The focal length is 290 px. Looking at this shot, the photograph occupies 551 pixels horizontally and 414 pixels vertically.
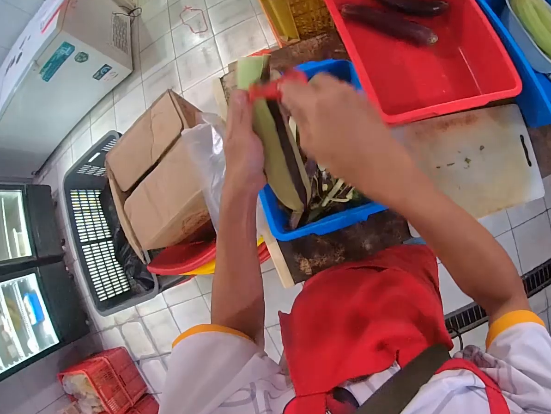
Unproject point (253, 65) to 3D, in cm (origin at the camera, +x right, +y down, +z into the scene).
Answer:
(-3.2, -15.8, 29.1)

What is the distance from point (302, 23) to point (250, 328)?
0.733 m

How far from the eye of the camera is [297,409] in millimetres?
189

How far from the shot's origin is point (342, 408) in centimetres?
17.8

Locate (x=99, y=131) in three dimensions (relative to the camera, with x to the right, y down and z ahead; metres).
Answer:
(-1.479, -0.622, 1.960)

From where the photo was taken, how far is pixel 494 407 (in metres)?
0.140

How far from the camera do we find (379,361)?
21.9cm

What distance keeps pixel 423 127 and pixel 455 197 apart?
0.524 feet

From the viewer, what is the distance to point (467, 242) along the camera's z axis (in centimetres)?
22.5

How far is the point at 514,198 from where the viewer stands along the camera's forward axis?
0.455 m

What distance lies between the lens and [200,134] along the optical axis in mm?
526

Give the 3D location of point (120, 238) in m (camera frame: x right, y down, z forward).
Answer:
(-0.736, 0.132, 1.188)

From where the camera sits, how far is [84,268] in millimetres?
1070

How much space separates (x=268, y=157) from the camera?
33.5cm
